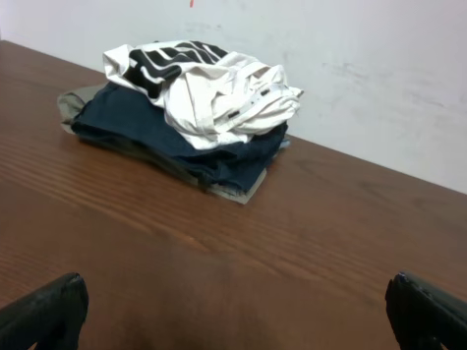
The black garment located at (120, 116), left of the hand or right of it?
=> left
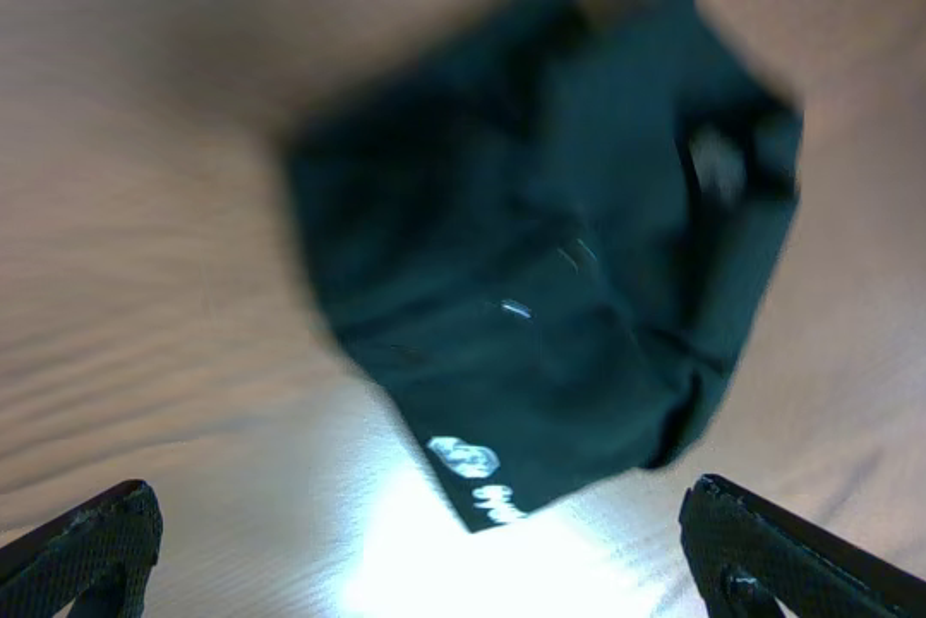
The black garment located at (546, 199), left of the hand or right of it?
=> right
